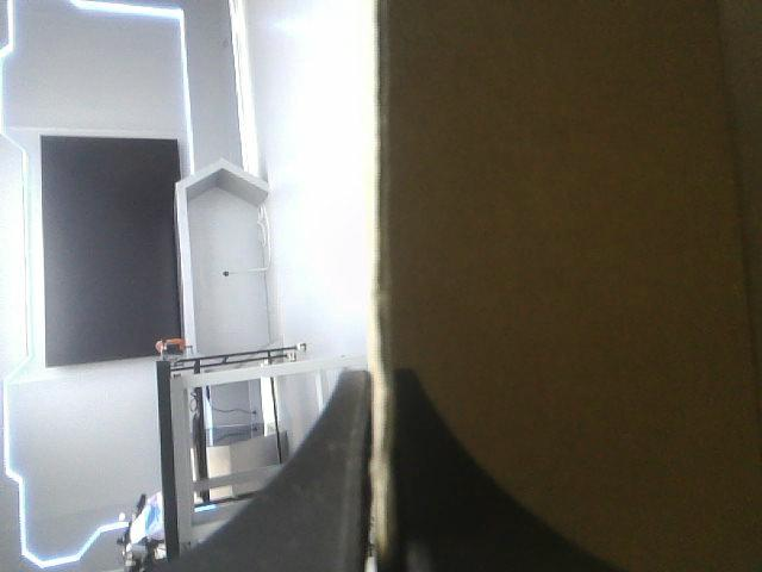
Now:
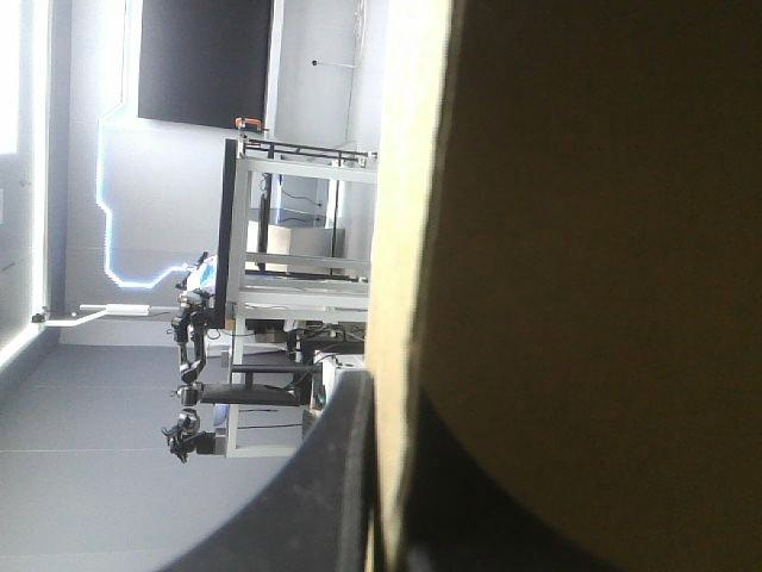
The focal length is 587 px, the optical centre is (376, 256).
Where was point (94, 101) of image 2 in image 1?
out of view
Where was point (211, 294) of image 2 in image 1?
[159, 541]
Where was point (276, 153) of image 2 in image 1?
[202, 368]
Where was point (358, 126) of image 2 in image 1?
[281, 324]
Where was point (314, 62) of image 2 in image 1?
[226, 273]
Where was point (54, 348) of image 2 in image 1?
out of view
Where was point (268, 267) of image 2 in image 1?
[212, 495]
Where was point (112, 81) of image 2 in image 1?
[16, 338]
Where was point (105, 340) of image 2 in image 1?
out of view
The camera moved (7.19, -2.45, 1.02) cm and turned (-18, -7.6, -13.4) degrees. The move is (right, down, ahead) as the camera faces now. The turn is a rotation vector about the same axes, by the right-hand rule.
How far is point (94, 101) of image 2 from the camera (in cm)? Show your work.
Match in image 1: out of view, so can't triangulate
Depth by eye ≈ 453.8 cm
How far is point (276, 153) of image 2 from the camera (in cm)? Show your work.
Match in image 1: (202, 368)
Lens distortion: small
With the camera's turn undone = (202, 368) rotated by (18, 7.6, 13.4) degrees = (285, 150)
Shift in x = 285 − 276 = 9 px, too small to triangulate
Depth by eye ≈ 446.3 cm
